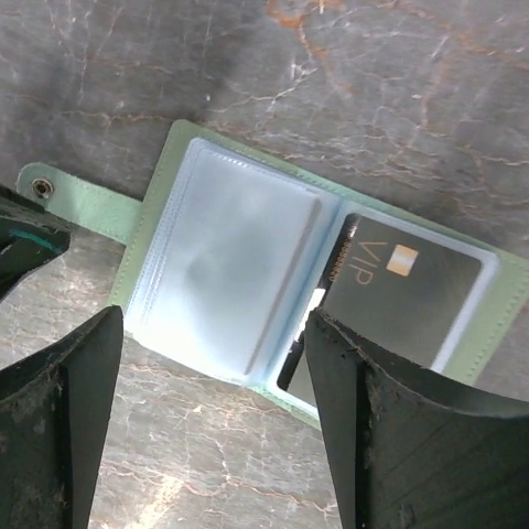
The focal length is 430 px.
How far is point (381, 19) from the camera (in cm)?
17.3
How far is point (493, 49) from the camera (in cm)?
17.0
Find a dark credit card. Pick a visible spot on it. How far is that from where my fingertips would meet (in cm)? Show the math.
Where the fingertips would meet: at (212, 317), depth ≈ 14.9 cm
Dark credit card: at (400, 287), depth ≈ 18.4 cm
Ahead = object depth - fingertip depth = 18.4 - 14.9 = 3.5 cm
Right of the fingertips ≈ 8.0 cm
Down from the fingertips ≈ -0.9 cm
Total distance = √(ahead² + right² + down²) = √(3.5² + 8.0² + (-0.9)²) = 8.8 cm
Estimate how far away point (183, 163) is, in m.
0.192
